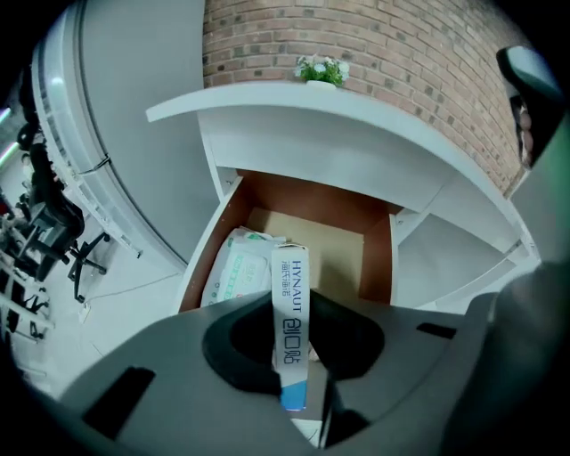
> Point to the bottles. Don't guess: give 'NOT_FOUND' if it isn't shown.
NOT_FOUND
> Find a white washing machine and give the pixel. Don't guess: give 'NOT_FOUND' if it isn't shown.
NOT_FOUND
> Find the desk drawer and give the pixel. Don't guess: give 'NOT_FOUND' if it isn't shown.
(386, 260)
